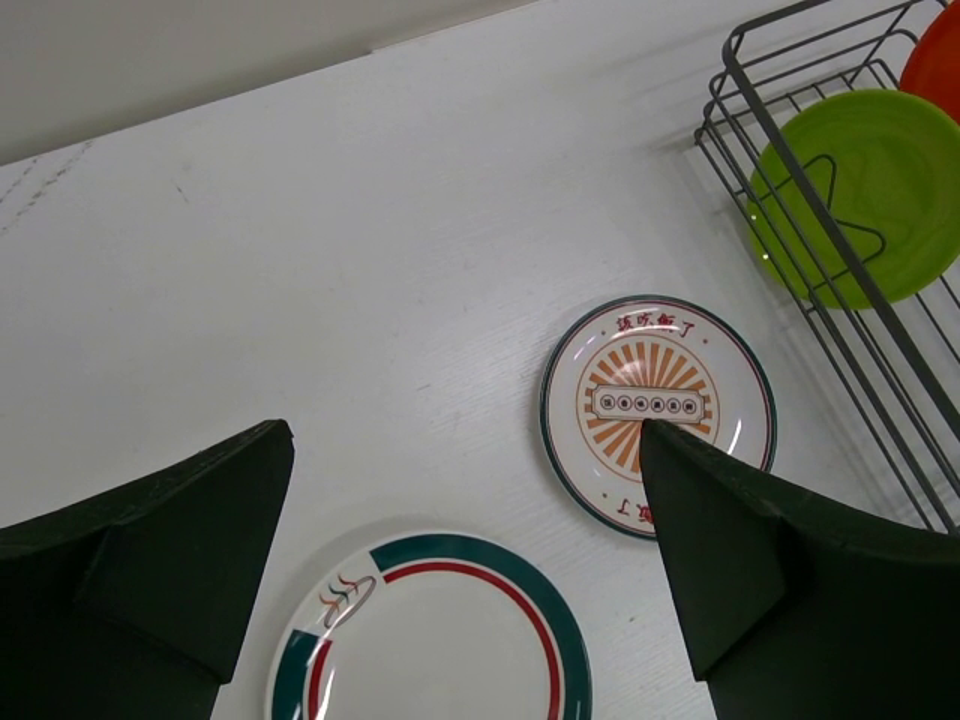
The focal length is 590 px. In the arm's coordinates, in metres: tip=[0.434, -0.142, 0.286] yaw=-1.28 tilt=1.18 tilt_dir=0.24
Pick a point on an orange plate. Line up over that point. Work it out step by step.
Orange plate: at (932, 74)
Where the gripper would land: (430, 501)
Error right in the picture ≈ 0.309 m
Error up in the picture ≈ 0.257 m
Picture right, in the arm's axes = (cos(yaw), sin(yaw)) = (cos(-1.28), sin(-1.28)) = (0.287, -0.958)
Picture up, in the arm's axes = (-sin(yaw), cos(yaw)) = (0.958, 0.287)
Move = error right · picture right + error up · picture up = 0.309 · (0.287, -0.958) + 0.257 · (0.958, 0.287) = (0.335, -0.222) m
New position = tip + move = (0.434, -0.142) + (0.335, -0.222) = (0.769, -0.364) m
Distance to move = √(0.335² + (-0.222)²) = 0.402 m
Lined up to begin with (within 0.02 m)? 0.402 ≥ 0.02, so no
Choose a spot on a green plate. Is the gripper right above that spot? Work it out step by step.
Green plate: at (878, 150)
Where the gripper would land: (430, 501)
Error right in the picture ≈ 0.288 m
Error up in the picture ≈ 0.220 m
Picture right, in the arm's axes = (cos(yaw), sin(yaw)) = (cos(-1.28), sin(-1.28)) = (0.287, -0.958)
Picture up, in the arm's axes = (-sin(yaw), cos(yaw)) = (0.958, 0.287)
Move = error right · picture right + error up · picture up = 0.288 · (0.287, -0.958) + 0.220 · (0.958, 0.287) = (0.293, -0.213) m
New position = tip + move = (0.434, -0.142) + (0.293, -0.213) = (0.727, -0.355) m
Distance to move = √(0.293² + (-0.213)²) = 0.362 m
Lined up (within 0.02 m)? 0.362 ≥ 0.02, so no
